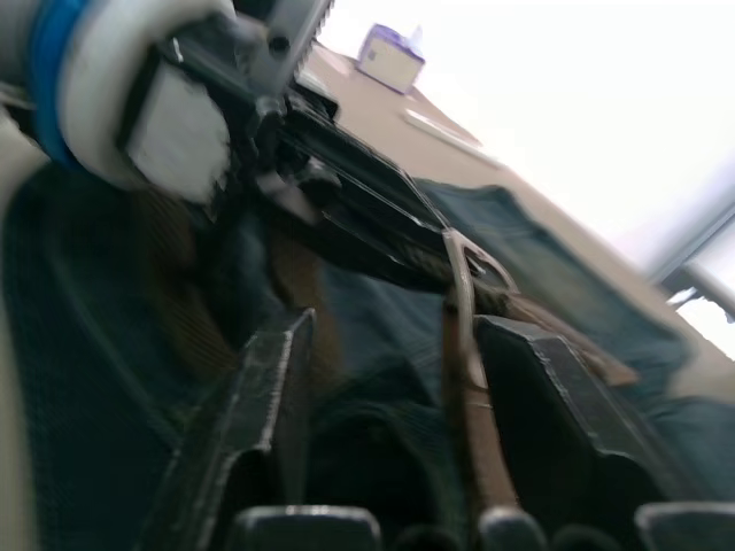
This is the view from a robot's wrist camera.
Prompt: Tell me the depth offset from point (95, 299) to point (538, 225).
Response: Approx. 38.7 cm

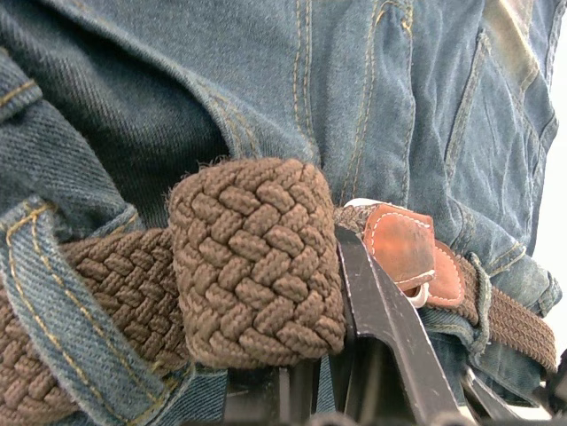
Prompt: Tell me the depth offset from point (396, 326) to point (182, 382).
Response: Approx. 2.1 cm

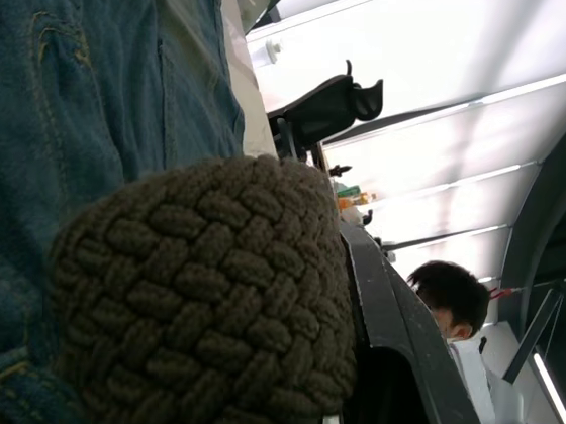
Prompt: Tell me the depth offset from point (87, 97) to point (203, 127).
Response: Approx. 17.0 cm

